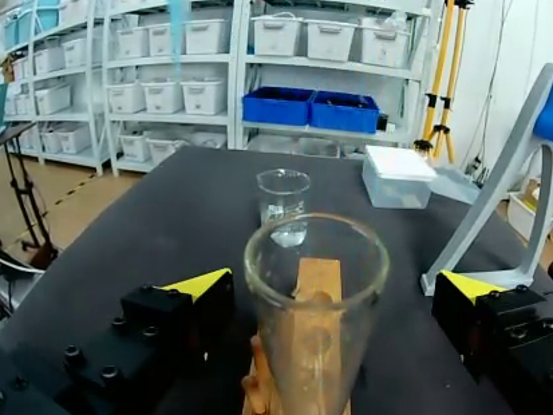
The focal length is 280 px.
| pixel (248, 4) z-depth | 139cm |
| pixel (500, 236) distance from viewpoint | 36cm |
| pixel (143, 180) observed depth | 51cm |
| est. distance pixel (143, 180) to pixel (267, 202) | 31cm |
| pixel (267, 202) observed depth | 34cm |
| pixel (340, 131) ↔ pixel (248, 4) distance | 99cm |
| camera-to-pixel (516, 114) distance | 179cm |
